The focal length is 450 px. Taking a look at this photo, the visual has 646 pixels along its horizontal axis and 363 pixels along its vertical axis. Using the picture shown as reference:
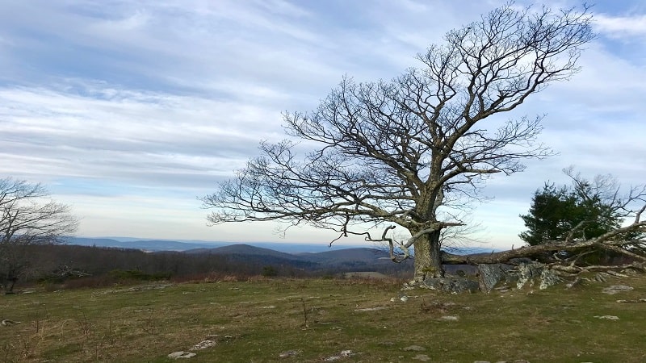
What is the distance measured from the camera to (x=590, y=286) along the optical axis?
1486 centimetres

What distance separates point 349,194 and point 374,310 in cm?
606

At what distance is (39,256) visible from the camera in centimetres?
4022

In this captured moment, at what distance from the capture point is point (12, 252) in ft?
108

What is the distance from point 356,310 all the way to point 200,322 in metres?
4.28

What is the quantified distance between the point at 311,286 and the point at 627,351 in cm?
1508

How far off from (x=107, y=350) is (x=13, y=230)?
32.8 m

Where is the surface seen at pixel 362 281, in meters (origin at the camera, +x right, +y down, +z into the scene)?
(2.06, 5.24, 23.50)

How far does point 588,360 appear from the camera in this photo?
738 centimetres

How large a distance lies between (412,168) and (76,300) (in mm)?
16111

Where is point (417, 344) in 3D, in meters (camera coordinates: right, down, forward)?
(1.82, 3.14, 8.59)

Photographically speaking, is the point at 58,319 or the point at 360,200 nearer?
the point at 58,319

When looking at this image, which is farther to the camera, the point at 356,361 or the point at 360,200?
the point at 360,200

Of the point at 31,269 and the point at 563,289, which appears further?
the point at 31,269

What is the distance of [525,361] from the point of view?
7301 mm

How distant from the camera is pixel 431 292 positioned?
1514cm

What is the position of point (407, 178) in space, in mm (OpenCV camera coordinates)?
(3481, -117, 18469)

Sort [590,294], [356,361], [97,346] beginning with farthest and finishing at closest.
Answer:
1. [590,294]
2. [97,346]
3. [356,361]

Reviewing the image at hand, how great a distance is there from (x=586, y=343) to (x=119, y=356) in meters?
8.97

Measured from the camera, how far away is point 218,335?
995cm

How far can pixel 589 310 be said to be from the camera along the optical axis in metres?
11.4

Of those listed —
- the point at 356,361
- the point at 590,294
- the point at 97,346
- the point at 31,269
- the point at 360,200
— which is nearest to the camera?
the point at 356,361

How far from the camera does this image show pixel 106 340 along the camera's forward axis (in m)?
10.3
